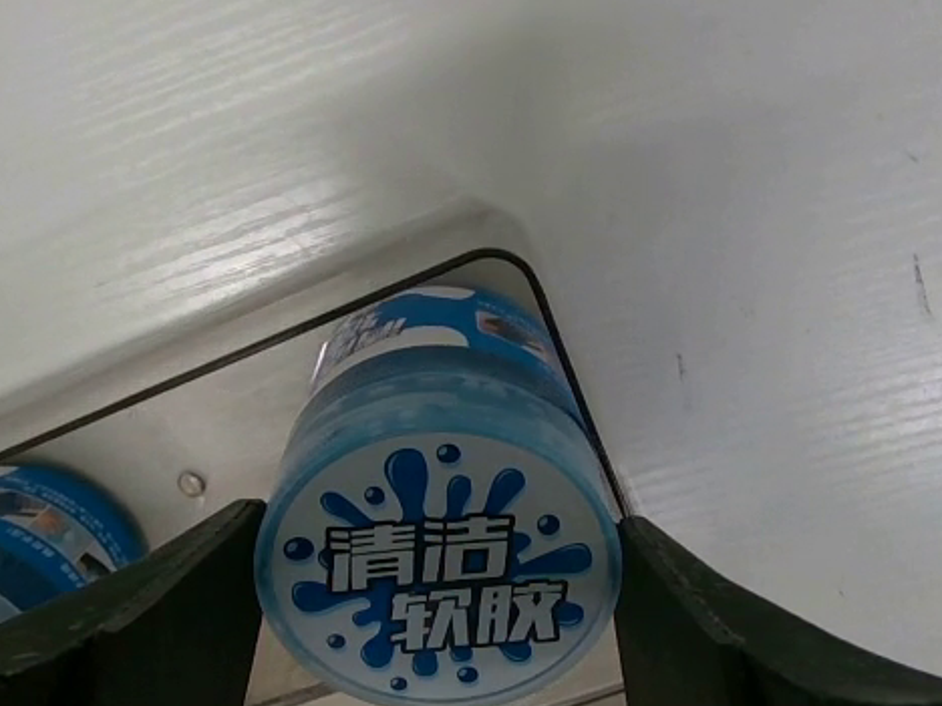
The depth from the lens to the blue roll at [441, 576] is 13.1 centimetres.
